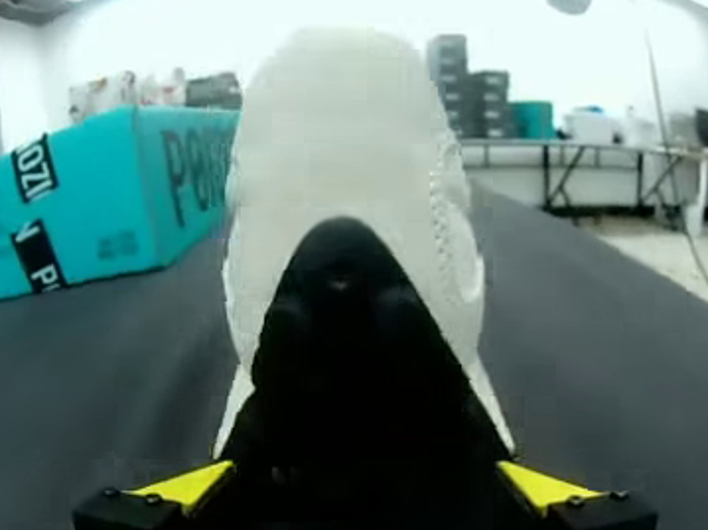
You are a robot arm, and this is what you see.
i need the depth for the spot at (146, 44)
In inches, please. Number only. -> 108.9
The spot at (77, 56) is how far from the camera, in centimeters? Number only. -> 272.5
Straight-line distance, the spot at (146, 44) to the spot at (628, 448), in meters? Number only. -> 3.723
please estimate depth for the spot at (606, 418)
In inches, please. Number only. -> 4.9
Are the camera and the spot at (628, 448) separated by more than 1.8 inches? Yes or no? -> yes
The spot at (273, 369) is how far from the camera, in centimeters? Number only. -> 9.4
